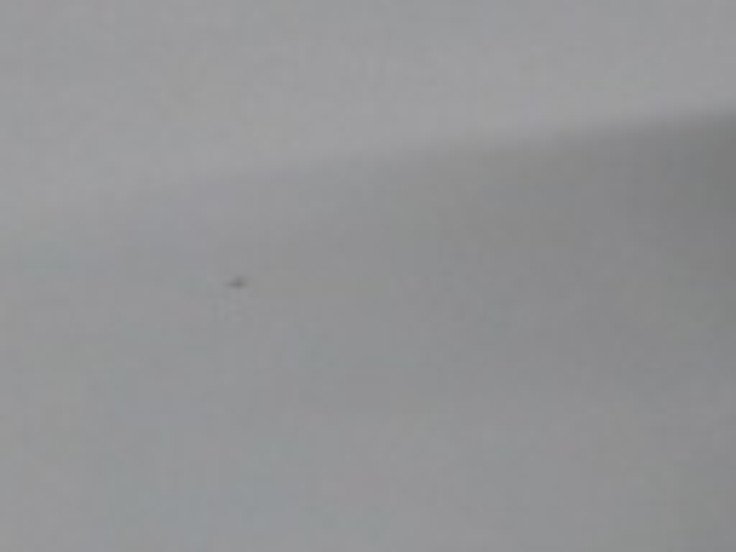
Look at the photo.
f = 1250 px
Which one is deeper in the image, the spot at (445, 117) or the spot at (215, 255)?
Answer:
Looks like the spot at (445, 117).
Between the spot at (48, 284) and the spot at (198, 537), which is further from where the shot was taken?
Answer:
It's the spot at (48, 284).
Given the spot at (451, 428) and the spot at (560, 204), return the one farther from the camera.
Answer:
The spot at (560, 204).
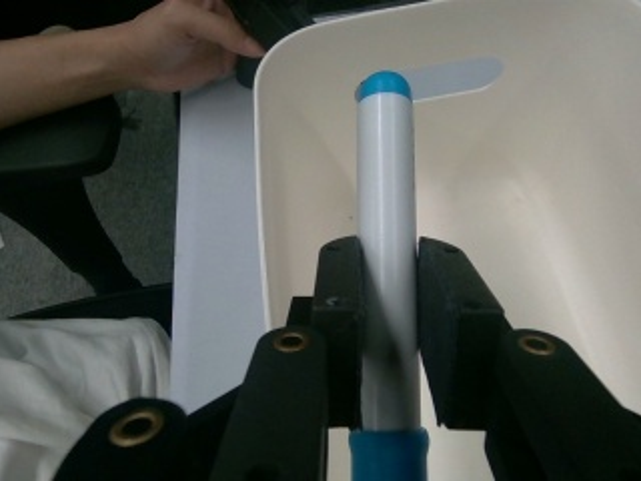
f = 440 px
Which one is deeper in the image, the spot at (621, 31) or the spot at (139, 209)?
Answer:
Looks like the spot at (139, 209).
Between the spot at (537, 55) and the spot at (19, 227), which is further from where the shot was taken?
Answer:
It's the spot at (19, 227).
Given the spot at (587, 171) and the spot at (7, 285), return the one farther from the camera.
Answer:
The spot at (7, 285).
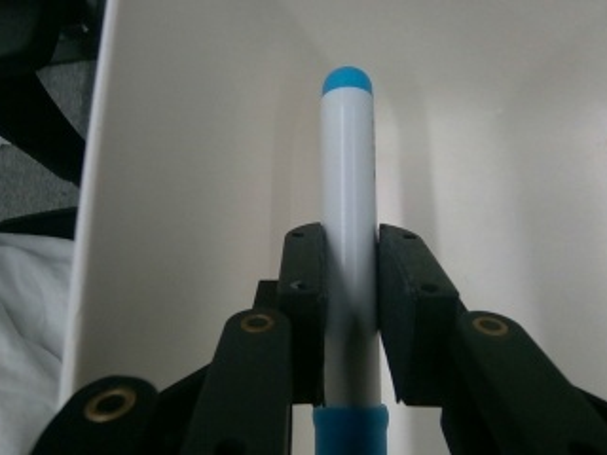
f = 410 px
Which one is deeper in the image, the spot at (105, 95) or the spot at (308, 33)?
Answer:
Looks like the spot at (308, 33).
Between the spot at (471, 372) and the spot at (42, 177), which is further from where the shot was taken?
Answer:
It's the spot at (42, 177).
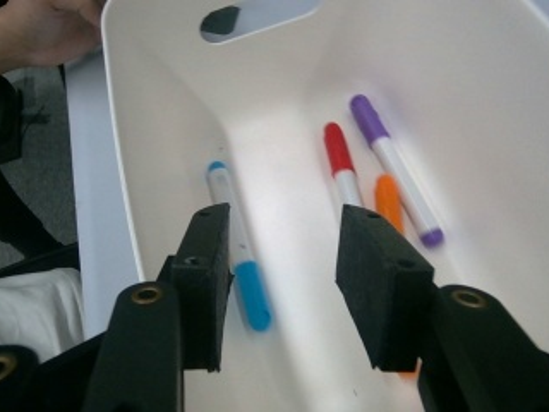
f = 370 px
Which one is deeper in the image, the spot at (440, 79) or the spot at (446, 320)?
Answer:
Looks like the spot at (440, 79).
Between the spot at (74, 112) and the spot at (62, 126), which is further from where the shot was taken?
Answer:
It's the spot at (62, 126).
